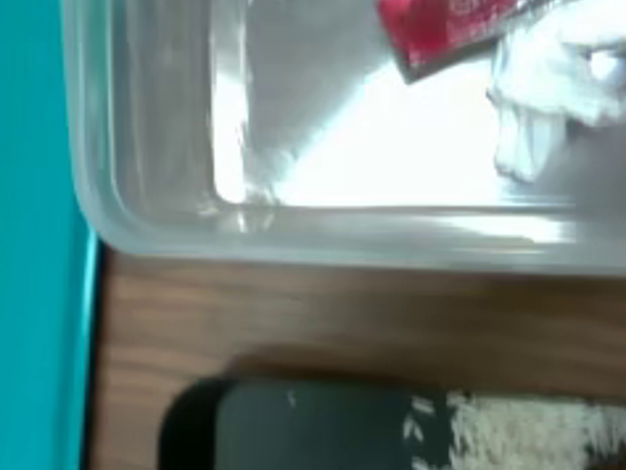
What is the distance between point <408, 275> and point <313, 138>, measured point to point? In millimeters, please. approximately 58 millimeters
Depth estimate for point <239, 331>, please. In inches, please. approximately 12.3 inches
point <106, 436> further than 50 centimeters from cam no
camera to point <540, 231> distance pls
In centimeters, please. approximately 29.7 centimeters
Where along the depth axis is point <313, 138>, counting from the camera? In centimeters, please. approximately 30.3 centimeters
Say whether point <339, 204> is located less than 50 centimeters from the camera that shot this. yes
